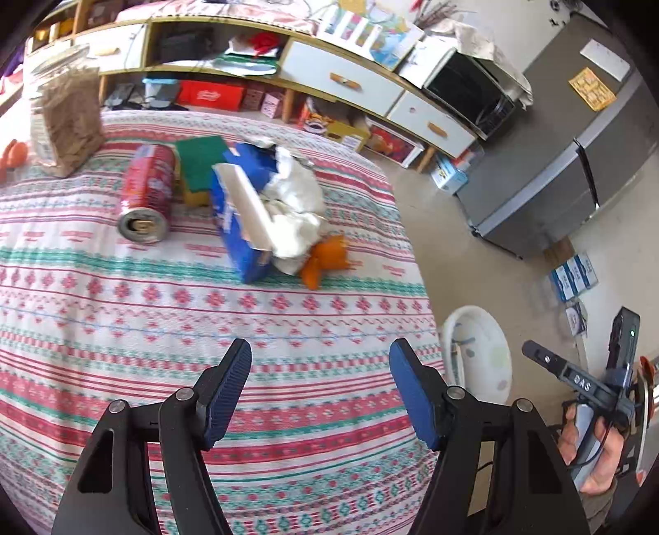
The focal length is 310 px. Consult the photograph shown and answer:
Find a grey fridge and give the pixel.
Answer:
[577,165]

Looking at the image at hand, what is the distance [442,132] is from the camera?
0.926m

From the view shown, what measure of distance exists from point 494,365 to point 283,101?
1.099 m

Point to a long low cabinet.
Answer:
[338, 78]

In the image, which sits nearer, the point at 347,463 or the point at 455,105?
the point at 347,463

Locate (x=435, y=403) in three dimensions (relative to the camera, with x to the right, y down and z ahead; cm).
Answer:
(3.2, 3.5, 6.0)

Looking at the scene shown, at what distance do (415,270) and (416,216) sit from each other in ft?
2.455

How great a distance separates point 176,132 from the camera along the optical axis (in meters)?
0.248

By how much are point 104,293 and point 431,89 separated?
110.8 centimetres

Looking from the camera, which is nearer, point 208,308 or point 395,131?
point 208,308

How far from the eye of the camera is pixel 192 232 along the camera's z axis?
0.678 feet

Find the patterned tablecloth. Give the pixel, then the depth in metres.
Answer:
(124, 313), 0.150 metres

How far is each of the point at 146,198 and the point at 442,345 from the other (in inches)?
14.12

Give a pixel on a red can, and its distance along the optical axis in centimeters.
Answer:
(148, 194), 15.4 centimeters

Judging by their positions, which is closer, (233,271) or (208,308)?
(208,308)

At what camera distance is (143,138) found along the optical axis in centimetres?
21.9

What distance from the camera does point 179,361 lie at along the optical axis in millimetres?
156

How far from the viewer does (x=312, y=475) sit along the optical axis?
151 mm

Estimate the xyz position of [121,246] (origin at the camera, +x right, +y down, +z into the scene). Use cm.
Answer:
(-17.5, -2.8, 16.9)

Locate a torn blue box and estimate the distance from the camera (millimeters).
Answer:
(241, 218), 167 millimeters

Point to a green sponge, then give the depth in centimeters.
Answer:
(202, 163), 20.9 centimeters

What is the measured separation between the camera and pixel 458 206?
4.151ft

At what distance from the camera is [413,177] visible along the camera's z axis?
115.2cm
